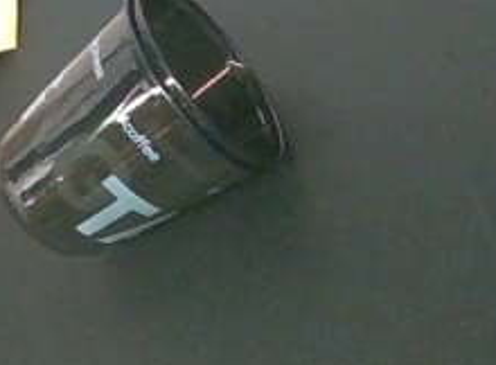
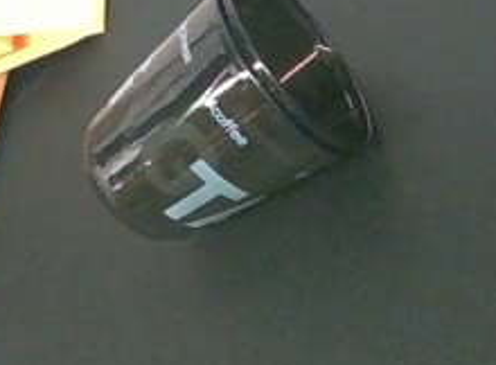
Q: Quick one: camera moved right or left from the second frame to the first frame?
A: right
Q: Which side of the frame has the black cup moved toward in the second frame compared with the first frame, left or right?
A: right
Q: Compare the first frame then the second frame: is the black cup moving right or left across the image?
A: right
